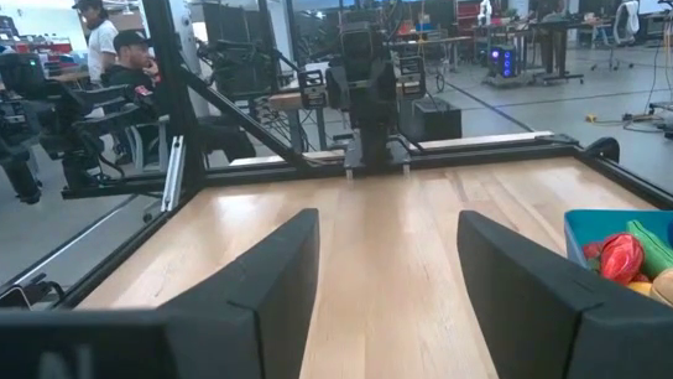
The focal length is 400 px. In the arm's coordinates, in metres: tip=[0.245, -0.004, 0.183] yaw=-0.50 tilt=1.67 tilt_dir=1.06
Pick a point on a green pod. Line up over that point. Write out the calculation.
Green pod: pixel (668, 258)
Going straight down, the gripper lands: below the picture
Offset right in the picture ~ 0.238 m
Offset up in the picture ~ 0.199 m
Picture right, in the arm's axes = (cos(yaw), sin(yaw)) = (cos(-0.50), sin(-0.50)) = (0.878, -0.479)
Picture up, in the arm's axes = (-sin(yaw), cos(yaw)) = (0.479, 0.878)
Move = offset right * picture right + offset up * picture up = 0.238 * (0.878, -0.479) + 0.199 * (0.479, 0.878) = (0.304, 0.061) m
Target = tip + move = (0.245, -0.004) + (0.304, 0.061) = (0.549, 0.057) m
Length of the move = sqrt(0.304**2 + 0.061**2) = 0.310 m
Lined up to begin with (within 0.02 m)? 0.310 >= 0.02, so no
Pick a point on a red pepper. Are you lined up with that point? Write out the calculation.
Red pepper: pixel (621, 254)
Going straight down, the gripper lands: below the picture
Offset right in the picture ~ 0.192 m
Offset up in the picture ~ 0.189 m
Picture right, in the arm's axes = (cos(yaw), sin(yaw)) = (cos(-0.50), sin(-0.50)) = (0.878, -0.479)
Picture up, in the arm's axes = (-sin(yaw), cos(yaw)) = (0.479, 0.878)
Move = offset right * picture right + offset up * picture up = 0.192 * (0.878, -0.479) + 0.189 * (0.479, 0.878) = (0.259, 0.074) m
Target = tip + move = (0.245, -0.004) + (0.259, 0.074) = (0.504, 0.070) m
Length of the move = sqrt(0.259**2 + 0.074**2) = 0.269 m
Lined up (within 0.02 m)? 0.269 >= 0.02, so no
